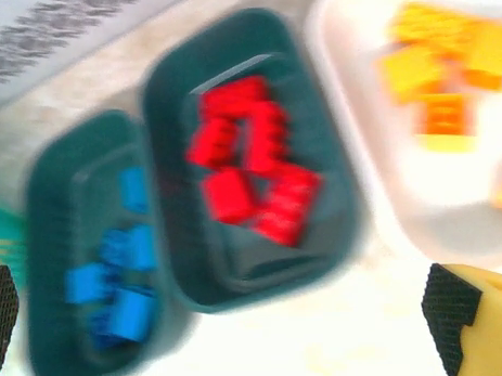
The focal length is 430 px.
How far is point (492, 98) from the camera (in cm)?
31.9
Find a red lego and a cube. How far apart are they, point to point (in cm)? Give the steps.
Red lego: at (232, 203), depth ~ 36.5 cm
Cube: at (133, 308), depth ~ 37.8 cm
Offset in the image plane ~ 13.0 cm
Depth offset = 37.8 - 36.5 = 1.3 cm
Straight-line distance = sqrt(offset in the image plane**2 + depth offset**2) = sqrt(13.0**2 + 1.3**2) = 13.1 cm
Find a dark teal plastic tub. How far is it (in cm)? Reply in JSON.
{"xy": [224, 267], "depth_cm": 38.1}
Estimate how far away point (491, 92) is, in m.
0.320
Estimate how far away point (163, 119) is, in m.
0.430
